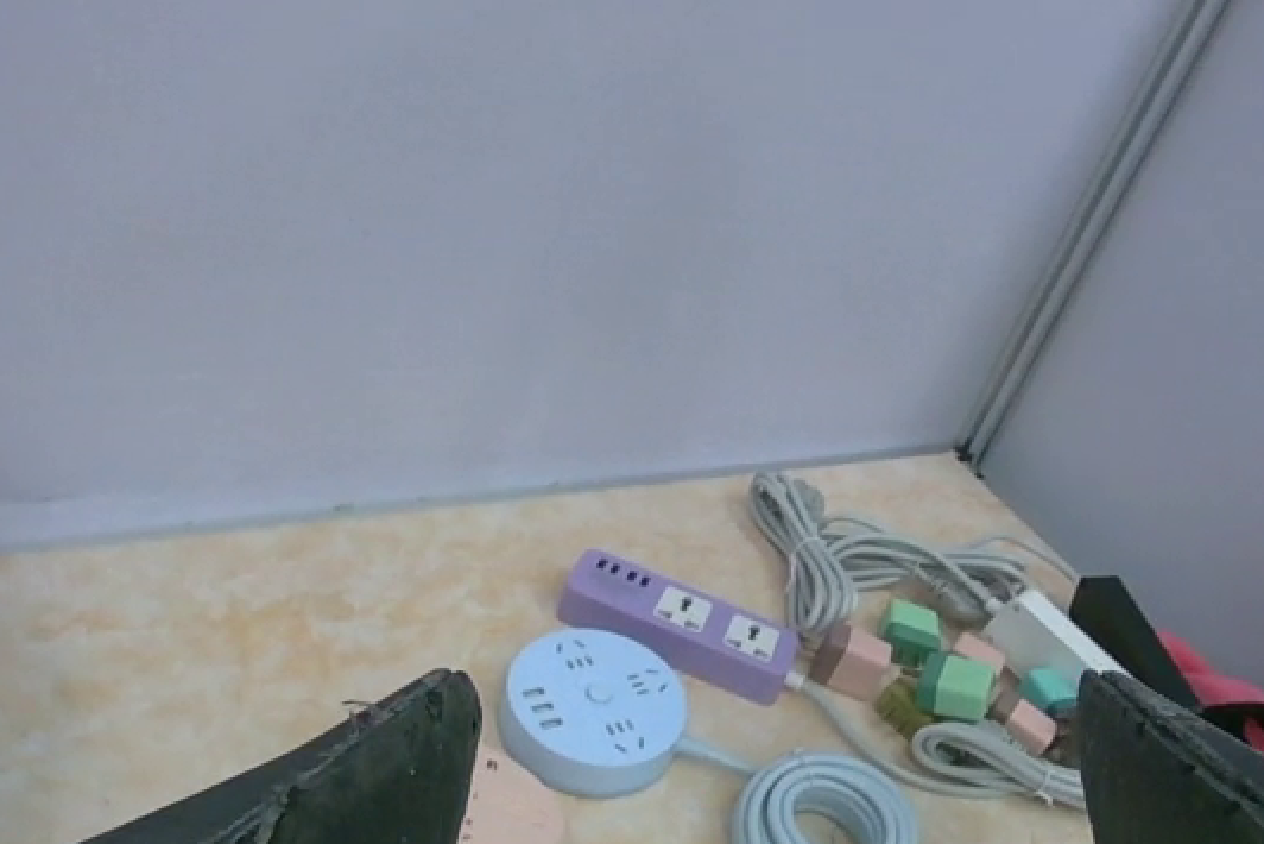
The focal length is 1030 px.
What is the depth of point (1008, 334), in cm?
104.1
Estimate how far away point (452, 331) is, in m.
0.688
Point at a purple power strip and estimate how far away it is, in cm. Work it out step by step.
Location: (711, 638)
Edge pixels: (569, 580), (790, 672)
Size in the image = sqrt((790 - 569)^2 + (672 - 580)^2) = 239 px
True size: about 15.8 cm
Depth = focal length * true size / size in the image = 1030 * 15.8 / 239 = 68.1 cm
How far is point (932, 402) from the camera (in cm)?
104.6
